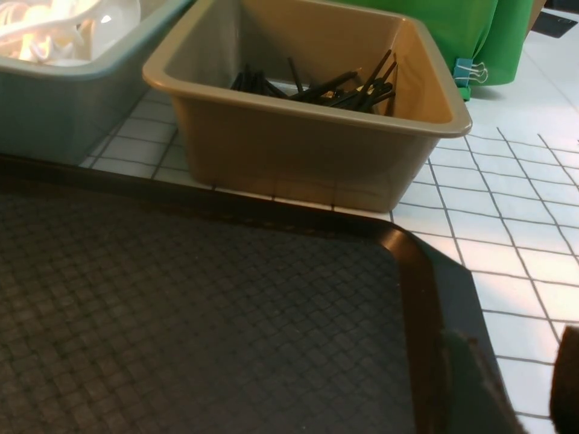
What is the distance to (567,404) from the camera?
109 mm

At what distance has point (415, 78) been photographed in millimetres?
517

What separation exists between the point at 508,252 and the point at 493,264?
0.91 inches

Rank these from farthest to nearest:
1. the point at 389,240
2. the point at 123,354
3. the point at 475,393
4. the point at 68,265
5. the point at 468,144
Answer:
1. the point at 468,144
2. the point at 389,240
3. the point at 68,265
4. the point at 123,354
5. the point at 475,393

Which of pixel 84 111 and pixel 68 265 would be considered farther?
pixel 84 111

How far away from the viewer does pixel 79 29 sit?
1.502 ft

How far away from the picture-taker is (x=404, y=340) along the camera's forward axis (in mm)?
311

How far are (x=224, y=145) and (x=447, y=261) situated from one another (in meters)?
0.17

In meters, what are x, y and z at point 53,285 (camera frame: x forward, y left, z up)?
(0.315, 0.132, -0.039)

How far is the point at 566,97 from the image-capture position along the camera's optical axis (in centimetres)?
71.8

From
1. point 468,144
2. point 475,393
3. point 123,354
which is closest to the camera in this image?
point 475,393

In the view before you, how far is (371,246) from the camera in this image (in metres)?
0.38

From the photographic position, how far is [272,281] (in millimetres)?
339

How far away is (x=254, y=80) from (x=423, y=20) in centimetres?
19.7

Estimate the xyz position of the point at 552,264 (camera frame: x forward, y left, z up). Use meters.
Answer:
(0.401, -0.196, -0.035)

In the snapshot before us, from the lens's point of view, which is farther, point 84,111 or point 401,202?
point 401,202

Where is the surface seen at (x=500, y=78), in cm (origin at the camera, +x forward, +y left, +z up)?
(65.6, -25.6, 16.8)

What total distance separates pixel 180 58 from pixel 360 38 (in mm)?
254

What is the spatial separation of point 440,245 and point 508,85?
424 mm

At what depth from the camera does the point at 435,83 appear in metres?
0.45

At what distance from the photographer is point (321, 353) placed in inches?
11.62

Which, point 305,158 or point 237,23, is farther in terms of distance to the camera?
point 237,23

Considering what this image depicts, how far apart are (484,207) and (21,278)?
13.72 inches
